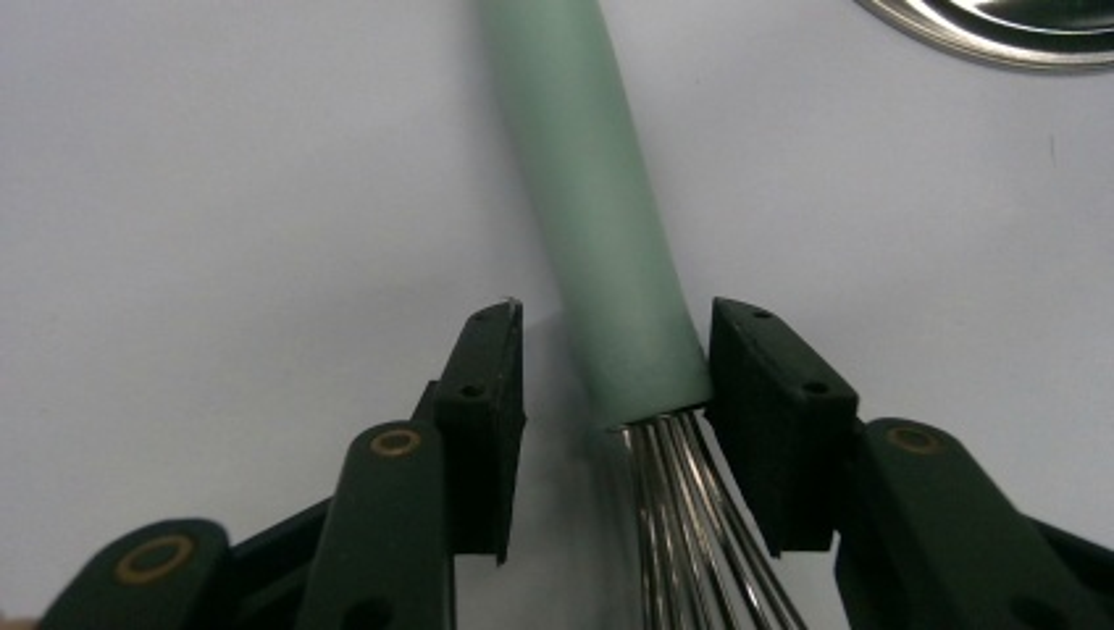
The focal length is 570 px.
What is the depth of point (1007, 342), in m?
0.128
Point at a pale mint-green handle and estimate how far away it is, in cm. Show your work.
Pixel: (563, 98)
Edge pixels: (539, 217), (647, 185)
Apparent size = √((647 − 539)² + (217 − 185)²) = 113 px
Real size ≈ 1.8 cm
Depth = focal length × real size ÷ apparent size = 570 × 1.8 ÷ 113 = 9.1 cm
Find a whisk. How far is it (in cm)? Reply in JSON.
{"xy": [623, 279], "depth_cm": 8.8}
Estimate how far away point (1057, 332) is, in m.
0.129
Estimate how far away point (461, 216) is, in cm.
12.4
